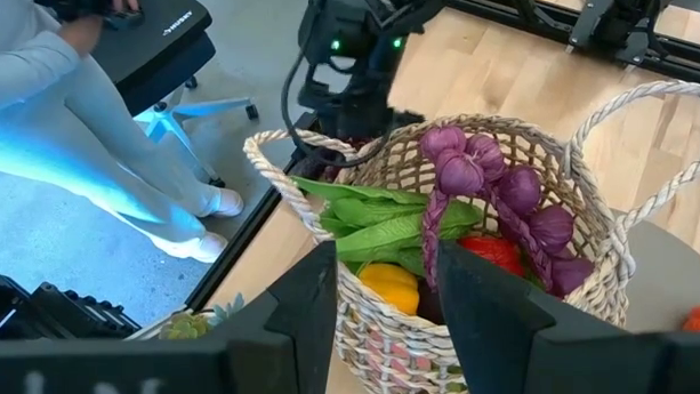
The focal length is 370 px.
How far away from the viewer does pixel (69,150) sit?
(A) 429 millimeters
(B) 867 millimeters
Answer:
B
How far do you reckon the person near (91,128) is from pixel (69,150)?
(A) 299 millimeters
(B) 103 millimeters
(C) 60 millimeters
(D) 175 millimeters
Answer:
B
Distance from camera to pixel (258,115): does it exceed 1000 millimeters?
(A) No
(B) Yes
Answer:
B
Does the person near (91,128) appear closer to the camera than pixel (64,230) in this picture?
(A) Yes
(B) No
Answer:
A
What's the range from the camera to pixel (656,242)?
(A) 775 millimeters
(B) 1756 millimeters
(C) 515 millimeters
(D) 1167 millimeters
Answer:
C
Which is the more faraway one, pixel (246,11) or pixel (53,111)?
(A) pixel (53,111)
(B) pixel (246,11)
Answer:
B
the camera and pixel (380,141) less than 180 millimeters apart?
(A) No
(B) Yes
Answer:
A
